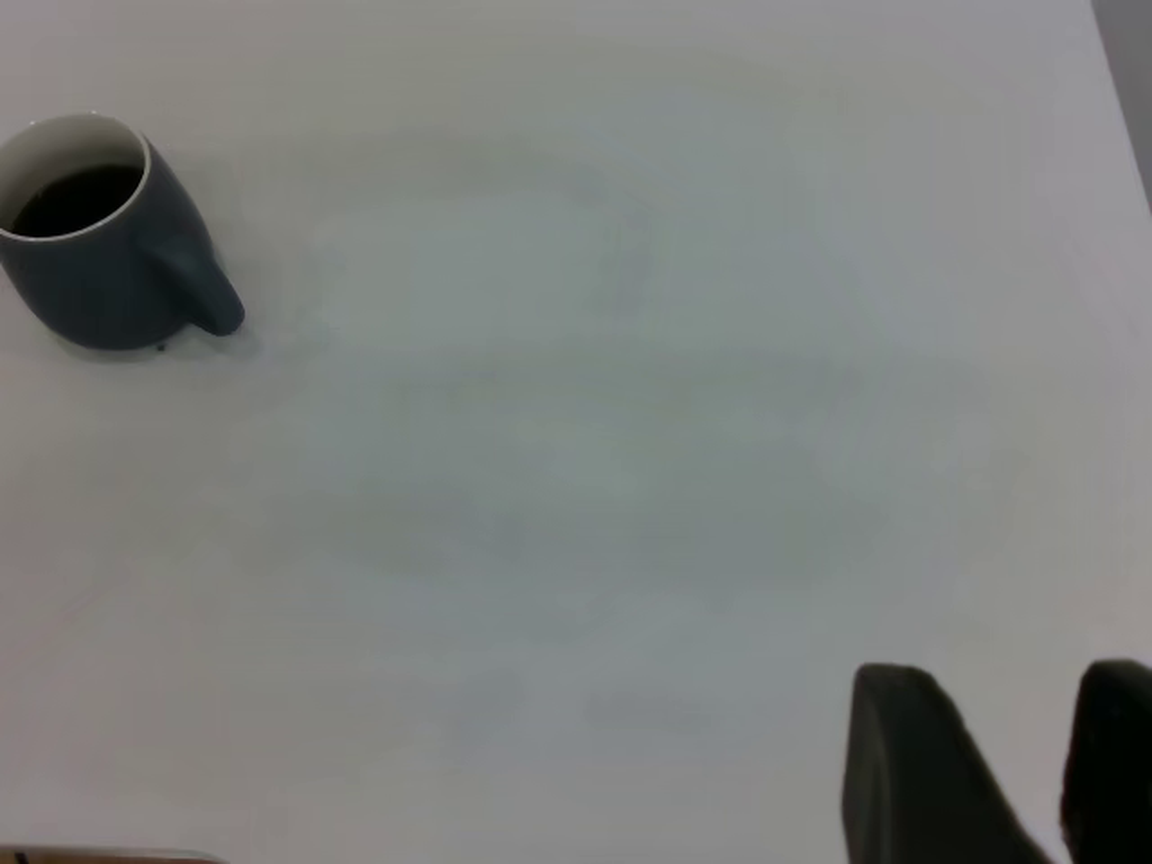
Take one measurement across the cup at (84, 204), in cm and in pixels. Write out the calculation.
True span ≈ 11.2 cm
Edges: (45, 121), (150, 344)
Span in pixels = √((150 − 45)² + (344 − 121)²) = 246 px
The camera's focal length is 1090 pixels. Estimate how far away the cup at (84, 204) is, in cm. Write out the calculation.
Depth = focal length × true span / span in pixels = 1090 × 11.2 / 246 = 49.6 cm
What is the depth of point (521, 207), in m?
0.58
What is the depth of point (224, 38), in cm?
64.0
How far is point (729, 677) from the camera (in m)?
0.47
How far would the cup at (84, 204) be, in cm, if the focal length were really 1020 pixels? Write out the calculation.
Depth = focal length × true span / span in pixels = 1020 × 11.2 / 246 = 46.4 cm
